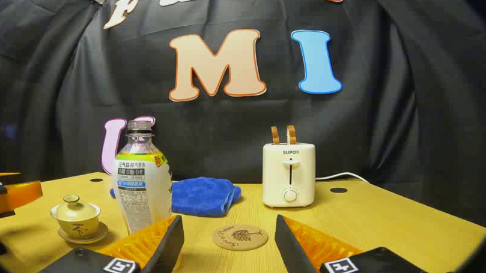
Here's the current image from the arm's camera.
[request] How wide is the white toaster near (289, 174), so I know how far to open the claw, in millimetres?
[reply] 123 millimetres
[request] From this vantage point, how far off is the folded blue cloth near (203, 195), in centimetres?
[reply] 46.4 centimetres
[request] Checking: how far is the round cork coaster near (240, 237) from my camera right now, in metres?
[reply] 0.287 metres
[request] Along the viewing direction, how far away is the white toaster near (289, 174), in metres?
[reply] 0.411 metres
